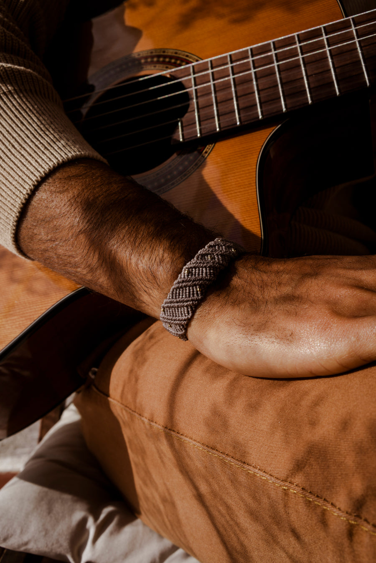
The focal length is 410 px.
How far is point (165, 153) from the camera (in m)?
0.348
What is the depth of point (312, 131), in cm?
32.5
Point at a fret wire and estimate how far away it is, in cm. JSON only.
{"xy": [233, 89], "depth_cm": 33.4}
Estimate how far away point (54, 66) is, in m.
0.422
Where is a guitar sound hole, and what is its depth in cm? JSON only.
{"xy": [135, 122], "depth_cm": 36.9}
